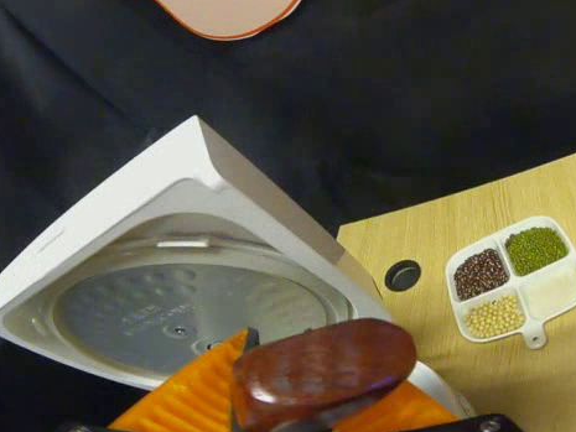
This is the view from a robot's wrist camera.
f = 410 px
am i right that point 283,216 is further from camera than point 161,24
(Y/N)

N.

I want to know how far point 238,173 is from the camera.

About 163 millimeters.

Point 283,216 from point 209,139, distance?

About 49 millimeters.

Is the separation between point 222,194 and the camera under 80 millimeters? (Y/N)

N.

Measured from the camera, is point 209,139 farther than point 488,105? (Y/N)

N.

